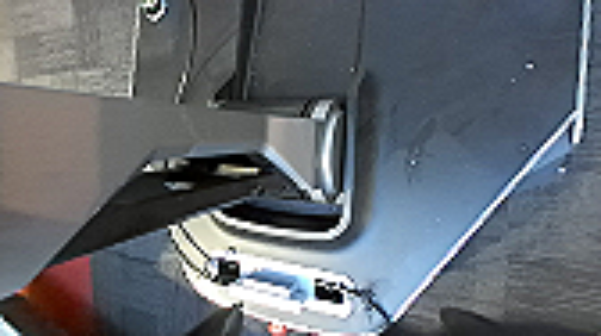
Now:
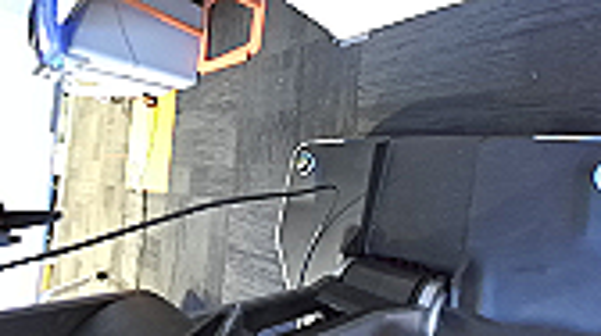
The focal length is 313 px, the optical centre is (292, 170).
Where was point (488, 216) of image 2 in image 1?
[384, 17]
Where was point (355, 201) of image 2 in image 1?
[226, 42]
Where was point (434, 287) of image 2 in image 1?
[326, 104]
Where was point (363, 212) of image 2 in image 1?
[236, 52]
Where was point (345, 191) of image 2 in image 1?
[211, 29]
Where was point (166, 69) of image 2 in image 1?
out of view
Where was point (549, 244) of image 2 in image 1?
[450, 33]
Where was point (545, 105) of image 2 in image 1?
out of view
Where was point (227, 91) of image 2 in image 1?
out of view
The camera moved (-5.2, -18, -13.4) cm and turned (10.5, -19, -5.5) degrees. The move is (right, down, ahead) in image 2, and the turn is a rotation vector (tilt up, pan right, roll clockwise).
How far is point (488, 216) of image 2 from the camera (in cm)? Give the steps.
In image 1: (384, 17)
Lens distortion: small
Corrected for the turn = (384, 17) rotated by (-10.5, 19, 5.5) degrees = (516, 79)
Shift in y = 79 - 216 = -137 px
Pixels from centre = 79 - 170 = -91 px
Depth = (focal length * move down - pixels from centre * move ahead) / shift = (313 * (-18) - (-91) * (-13.4)) / (-137) = (-5634 - 1219.4) / (-137) = -6853.4 / (-137) = 50.0 cm
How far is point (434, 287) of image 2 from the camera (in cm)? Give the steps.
In image 1: (326, 104)
Lens distortion: small
Corrected for the turn = (326, 104) rotated by (-10.5, 19, 5.5) degrees = (441, 168)
Shift in y = 168 - 287 = -119 px
Pixels from centre = 168 - 170 = -2 px
Depth = (focal length * move down - pixels from centre * move ahead) / shift = (313 * (-18) - (-2) * (-13.4)) / (-119) = (-5634 - 26.8) / (-119) = -5660.8 / (-119) = 47.6 cm
